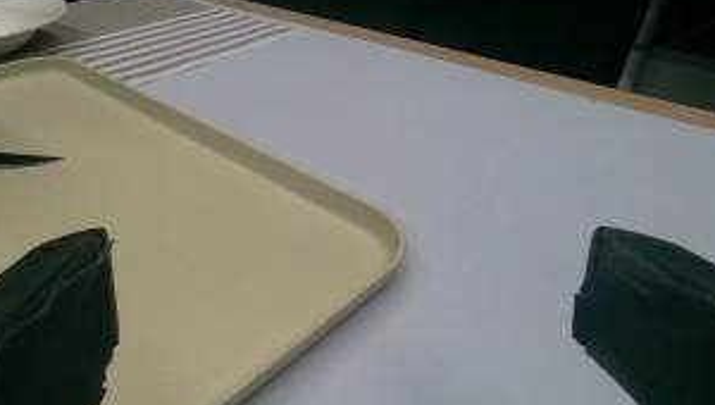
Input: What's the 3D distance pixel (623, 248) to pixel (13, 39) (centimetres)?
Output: The distance is about 50.6 centimetres.
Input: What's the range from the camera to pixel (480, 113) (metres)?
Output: 0.413 metres.
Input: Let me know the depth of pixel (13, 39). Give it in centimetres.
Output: Estimated at 42.5 centimetres.
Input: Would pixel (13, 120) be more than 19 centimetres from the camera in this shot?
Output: yes
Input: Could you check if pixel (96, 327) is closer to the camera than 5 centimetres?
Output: no
